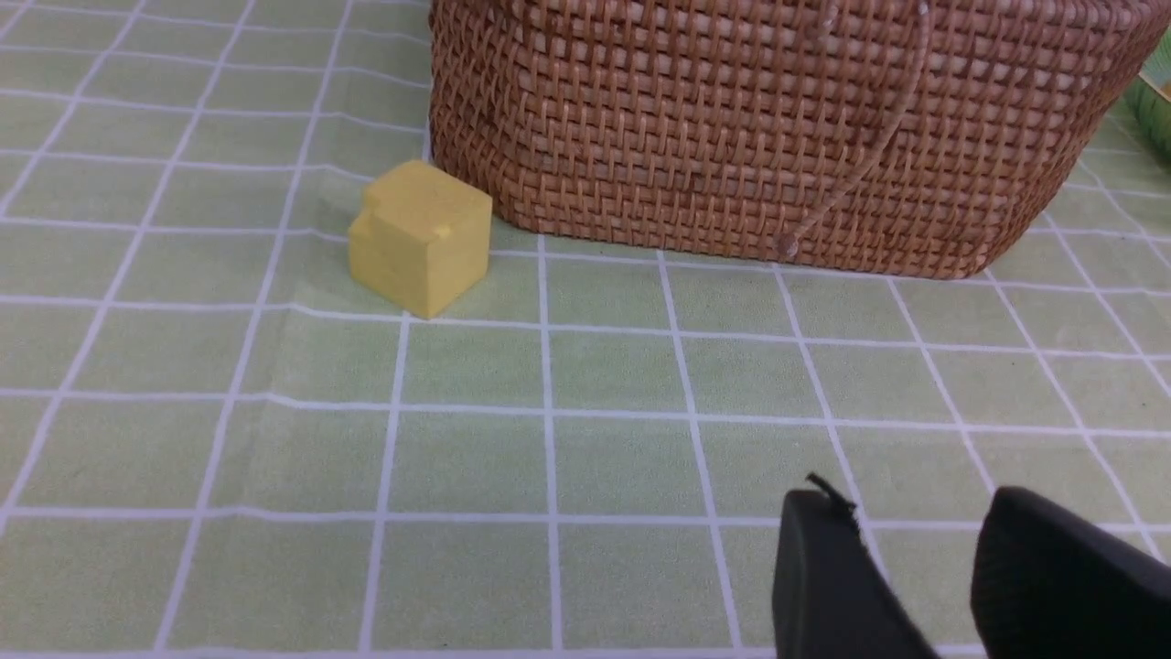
[request] Compared with the left side of the image, does the right side show more or less of the basket at pixel (x=827, y=134)?
[reply] more
[request] Which vertical rule-of-thirds line is the basket at pixel (x=827, y=134) nearer to: right or left?
[reply] right
